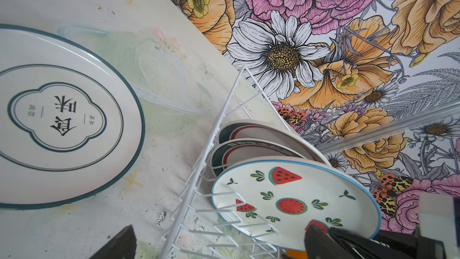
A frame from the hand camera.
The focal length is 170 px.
> How far above or below the gripper's pointing line does the plate at 64,127 sit in the in-hand camera? Give it in centimetres.
up by 1.2 cm
> Please report the left/right offset of the dish rack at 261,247 from the gripper. Give it in centimetres.
right by 8.3 cm
> left or right of the jaws: the plate at 64,127
left
> To aim the TCP right at the dish rack, is that up or down in the image?
down
